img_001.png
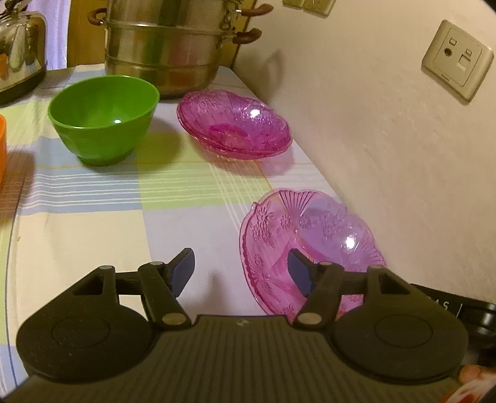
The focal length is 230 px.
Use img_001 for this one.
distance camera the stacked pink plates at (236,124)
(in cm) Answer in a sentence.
The stacked pink plates at (236,124) sit about 38.9 cm away.
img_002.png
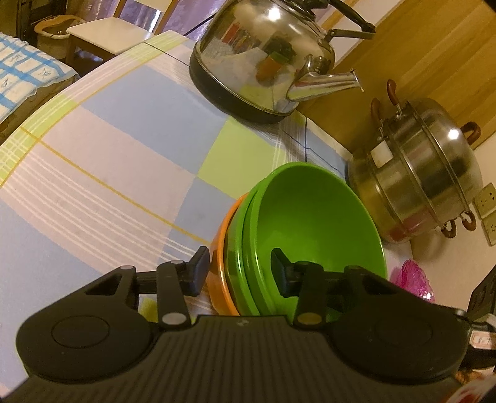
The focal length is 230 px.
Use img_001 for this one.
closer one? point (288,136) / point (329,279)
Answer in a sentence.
Point (329,279) is nearer the lens.
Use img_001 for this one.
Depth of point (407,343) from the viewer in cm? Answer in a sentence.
Its depth is about 4.0 cm.
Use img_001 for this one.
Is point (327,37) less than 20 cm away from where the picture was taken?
No
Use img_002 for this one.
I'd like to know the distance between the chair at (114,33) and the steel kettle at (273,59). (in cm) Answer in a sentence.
I get 112.0 cm.
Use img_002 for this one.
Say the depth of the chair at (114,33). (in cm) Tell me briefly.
Maybe 85.2 cm.
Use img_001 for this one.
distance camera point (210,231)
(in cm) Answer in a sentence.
Its depth is about 24.6 cm.
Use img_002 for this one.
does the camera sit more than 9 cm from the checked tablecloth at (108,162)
Yes
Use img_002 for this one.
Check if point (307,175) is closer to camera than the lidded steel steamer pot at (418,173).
Yes
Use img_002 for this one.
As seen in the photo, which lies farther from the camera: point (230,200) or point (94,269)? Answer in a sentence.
Point (230,200) is more distant.
